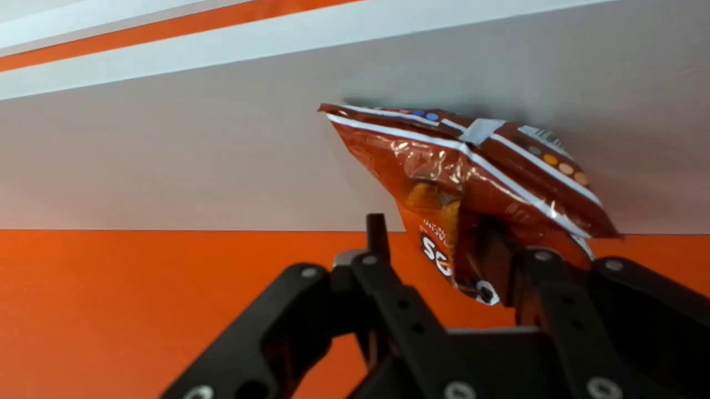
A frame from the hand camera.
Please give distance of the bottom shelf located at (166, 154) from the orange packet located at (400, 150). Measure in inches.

7.1 inches.

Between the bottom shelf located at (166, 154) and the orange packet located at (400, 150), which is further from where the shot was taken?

The bottom shelf.

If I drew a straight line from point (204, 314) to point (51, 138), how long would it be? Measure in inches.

7.0 inches.

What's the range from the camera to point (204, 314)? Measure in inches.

13.8 inches.

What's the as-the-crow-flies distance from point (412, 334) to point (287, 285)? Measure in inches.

1.6 inches.

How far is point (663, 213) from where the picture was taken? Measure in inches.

9.5 inches.

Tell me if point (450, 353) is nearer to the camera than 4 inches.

Yes.

